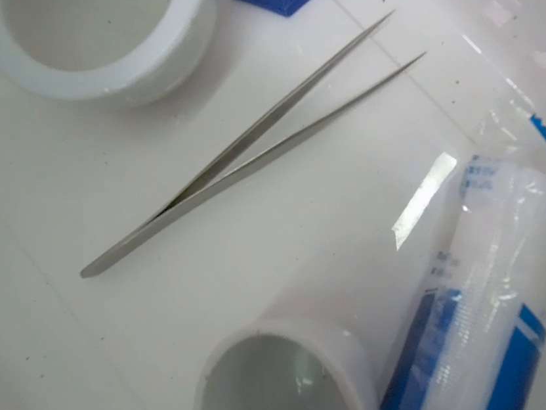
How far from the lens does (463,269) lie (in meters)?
0.112

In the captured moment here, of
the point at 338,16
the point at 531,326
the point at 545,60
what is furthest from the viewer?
the point at 338,16

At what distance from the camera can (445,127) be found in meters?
0.141

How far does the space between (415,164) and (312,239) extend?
0.042 metres

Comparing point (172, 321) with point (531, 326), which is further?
point (172, 321)

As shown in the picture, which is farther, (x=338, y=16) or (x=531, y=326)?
(x=338, y=16)

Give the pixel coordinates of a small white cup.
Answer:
(272, 403)

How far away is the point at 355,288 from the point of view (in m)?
0.143

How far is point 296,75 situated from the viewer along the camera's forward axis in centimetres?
15.5

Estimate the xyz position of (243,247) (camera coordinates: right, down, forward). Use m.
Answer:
(-0.009, 0.013, 0.152)

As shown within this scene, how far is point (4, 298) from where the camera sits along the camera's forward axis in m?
0.168

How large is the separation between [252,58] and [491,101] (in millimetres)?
84

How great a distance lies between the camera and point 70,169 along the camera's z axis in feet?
0.553

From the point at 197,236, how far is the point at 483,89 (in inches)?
4.21

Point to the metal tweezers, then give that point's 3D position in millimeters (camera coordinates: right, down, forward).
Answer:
[220,184], at (-17, -7, 156)

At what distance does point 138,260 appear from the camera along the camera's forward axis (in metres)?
0.160

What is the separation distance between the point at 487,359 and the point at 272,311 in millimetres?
69

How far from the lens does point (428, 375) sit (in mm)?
111

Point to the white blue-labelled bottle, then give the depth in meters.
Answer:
(476, 343), 0.106 meters

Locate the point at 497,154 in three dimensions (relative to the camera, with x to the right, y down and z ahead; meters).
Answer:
(0.074, -0.016, 0.136)
